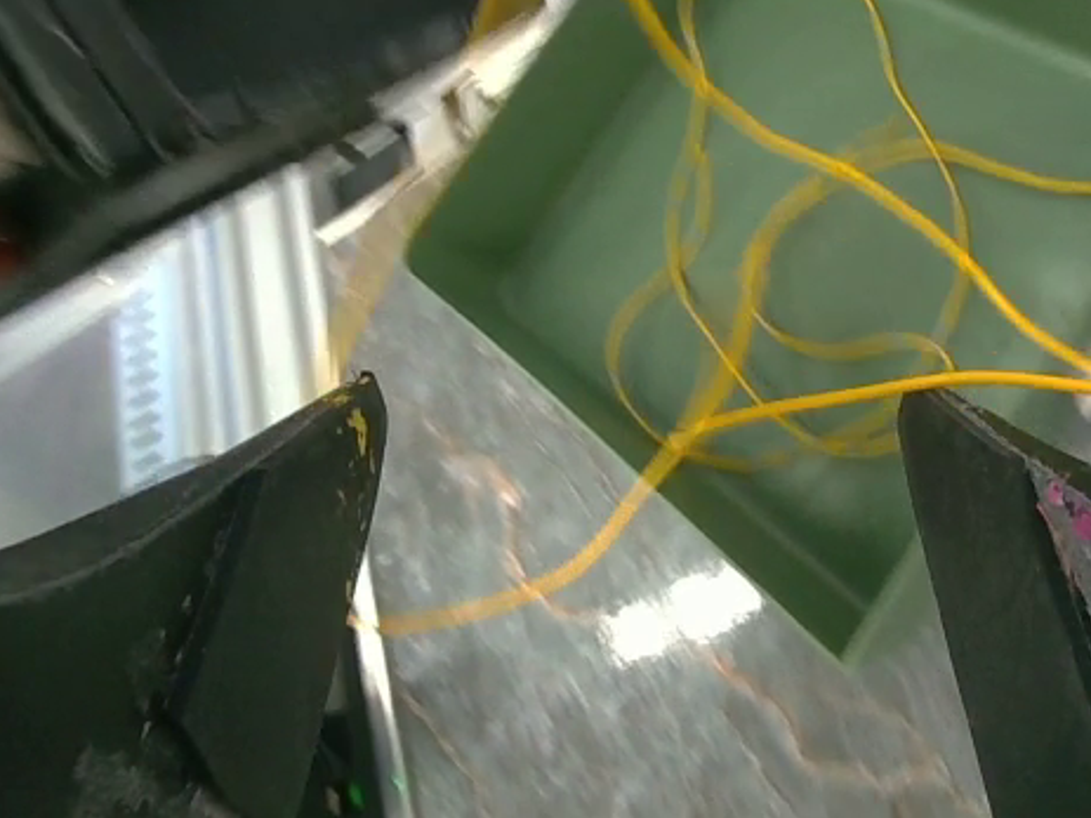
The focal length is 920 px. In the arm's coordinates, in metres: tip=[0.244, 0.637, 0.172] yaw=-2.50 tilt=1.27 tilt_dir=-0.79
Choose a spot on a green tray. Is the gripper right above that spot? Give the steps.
Green tray: at (1068, 57)
Where the gripper would land: (845, 513)
Error right in the image: about 0.083 m
Error up in the image: about 0.133 m
Image right, in the arm's axes = (cos(yaw), sin(yaw)) = (cos(-2.50), sin(-2.50)) = (-0.801, -0.598)
Image up, in the arm's axes = (-sin(yaw), cos(yaw)) = (0.598, -0.801)
Move = error right * image right + error up * image up = 0.083 * (-0.801, -0.598) + 0.133 * (0.598, -0.801) = (0.013, -0.156) m
Goal = tip + move = (0.244, 0.637) + (0.013, -0.156) = (0.257, 0.481) m
Length of the move = sqrt(0.013^2 + (-0.156)^2) = 0.157 m
Lined up (within 0.02 m)? 0.157 >= 0.02, so no
